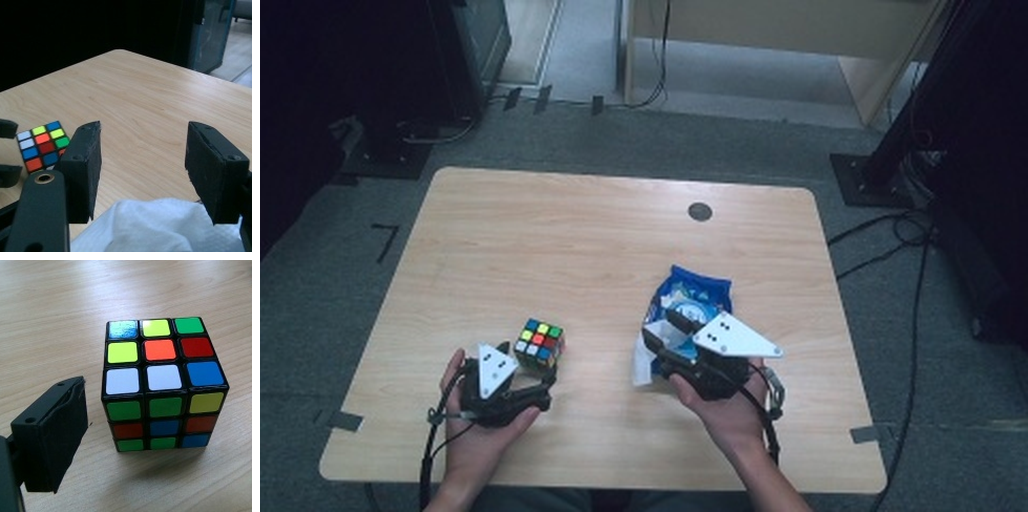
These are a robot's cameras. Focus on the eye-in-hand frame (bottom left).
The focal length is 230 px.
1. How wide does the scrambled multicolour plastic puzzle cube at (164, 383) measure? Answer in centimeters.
5 cm.
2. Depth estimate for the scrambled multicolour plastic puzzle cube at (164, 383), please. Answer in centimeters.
9 cm.
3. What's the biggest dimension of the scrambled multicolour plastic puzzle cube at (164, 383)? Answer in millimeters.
75 mm.
